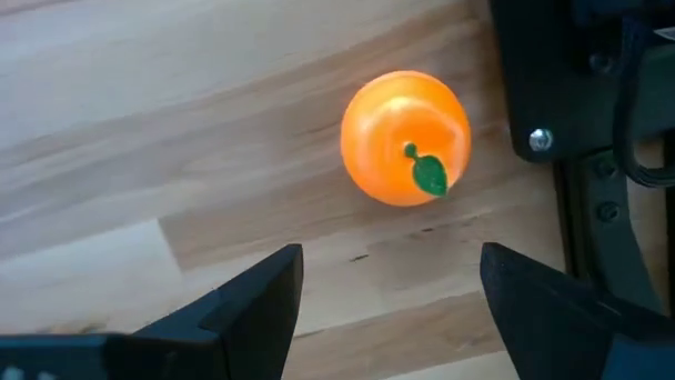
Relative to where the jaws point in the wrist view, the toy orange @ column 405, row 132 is 0.03 m up.
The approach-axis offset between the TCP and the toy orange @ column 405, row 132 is 0.04 m.
